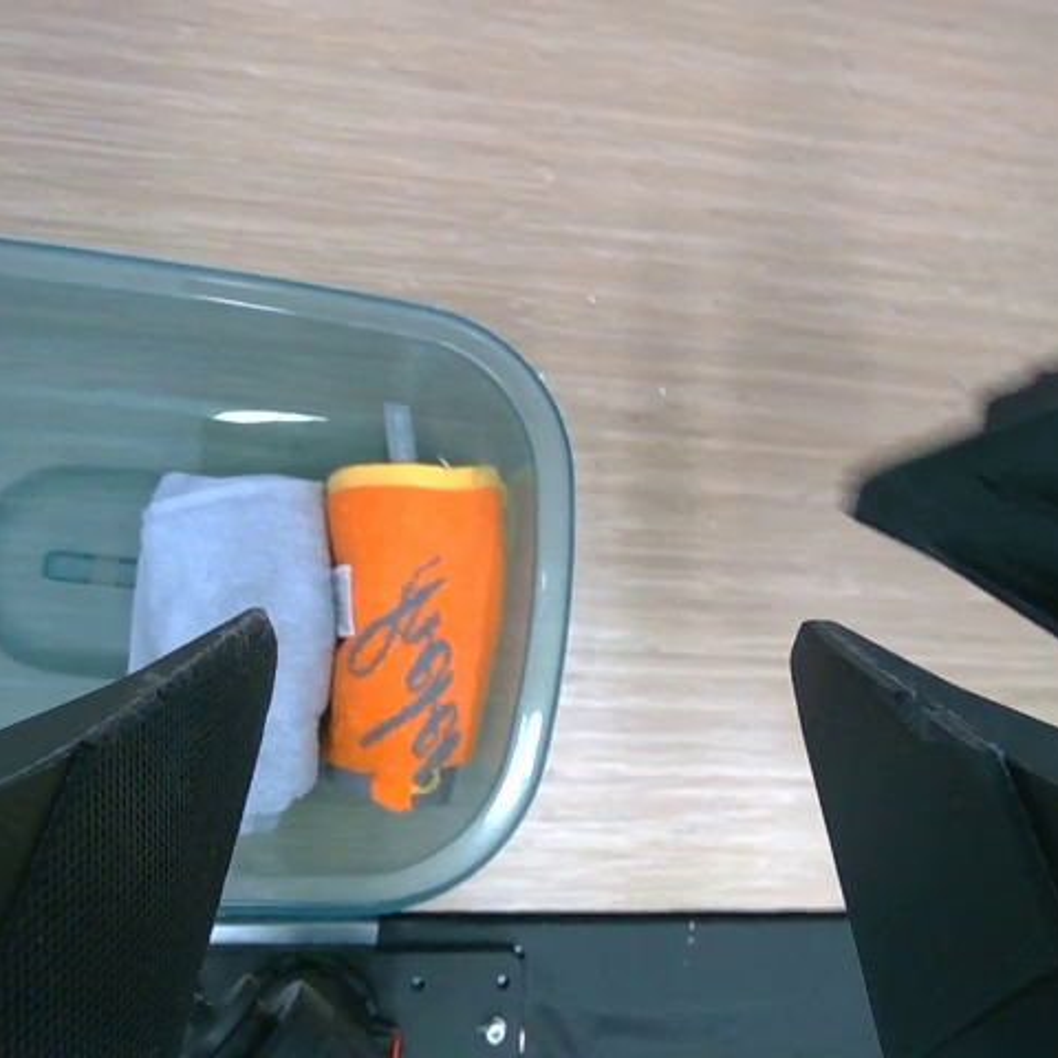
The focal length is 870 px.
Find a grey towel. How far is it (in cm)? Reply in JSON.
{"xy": [219, 596], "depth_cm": 34.9}
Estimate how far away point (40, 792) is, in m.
0.080
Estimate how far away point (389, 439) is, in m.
0.432
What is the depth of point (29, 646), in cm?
40.0
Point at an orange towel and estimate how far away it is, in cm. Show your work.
Location: (415, 629)
Edges: (414, 807), (417, 464)
Apparent size = sqrt((417 - 414)^2 + (807 - 464)^2) = 343 px
Real size: about 14.6 cm
Depth = focal length * real size / apparent size = 870 * 14.6 / 343 = 37.0 cm
